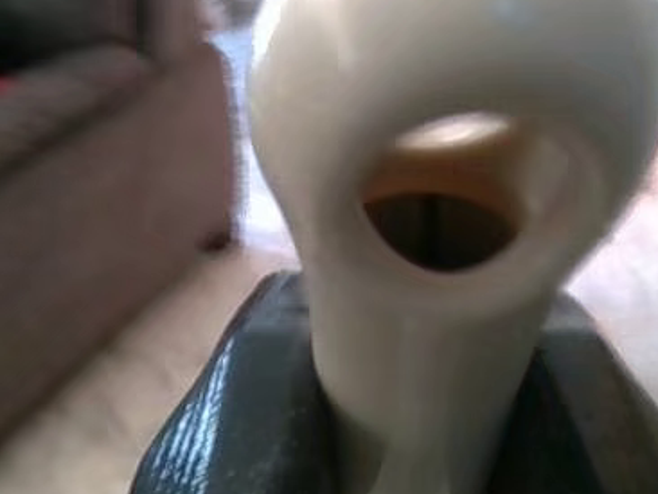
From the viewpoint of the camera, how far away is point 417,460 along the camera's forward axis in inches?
2.84

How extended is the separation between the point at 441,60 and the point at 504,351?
25 millimetres

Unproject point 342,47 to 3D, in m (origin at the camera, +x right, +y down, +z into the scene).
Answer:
(0.001, -0.017, 0.062)

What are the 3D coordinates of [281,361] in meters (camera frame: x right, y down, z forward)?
(-0.005, 0.011, 0.071)

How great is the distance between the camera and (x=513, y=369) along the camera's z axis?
66 millimetres

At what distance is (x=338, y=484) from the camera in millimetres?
74

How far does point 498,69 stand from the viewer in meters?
0.061

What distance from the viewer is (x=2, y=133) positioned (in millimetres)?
1023

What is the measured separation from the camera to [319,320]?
0.066 metres

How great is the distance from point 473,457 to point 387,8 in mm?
45

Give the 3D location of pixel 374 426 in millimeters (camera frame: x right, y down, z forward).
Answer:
(4, 17, 69)

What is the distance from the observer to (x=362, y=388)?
0.217 feet

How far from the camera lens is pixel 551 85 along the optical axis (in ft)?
0.204

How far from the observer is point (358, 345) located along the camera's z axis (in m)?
0.063
